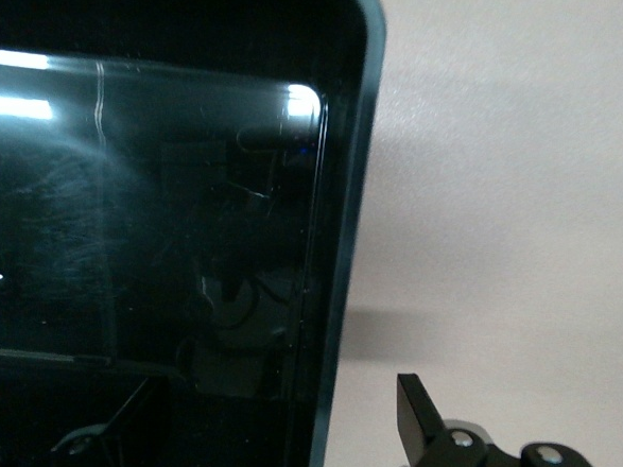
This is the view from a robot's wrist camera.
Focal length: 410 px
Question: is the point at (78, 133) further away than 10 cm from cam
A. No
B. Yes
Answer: B. Yes

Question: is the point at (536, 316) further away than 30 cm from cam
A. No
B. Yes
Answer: A. No

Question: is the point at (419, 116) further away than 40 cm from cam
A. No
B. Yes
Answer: A. No

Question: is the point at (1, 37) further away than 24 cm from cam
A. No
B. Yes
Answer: A. No

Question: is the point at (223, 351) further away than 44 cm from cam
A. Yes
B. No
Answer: B. No

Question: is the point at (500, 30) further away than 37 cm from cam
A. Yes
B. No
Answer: B. No

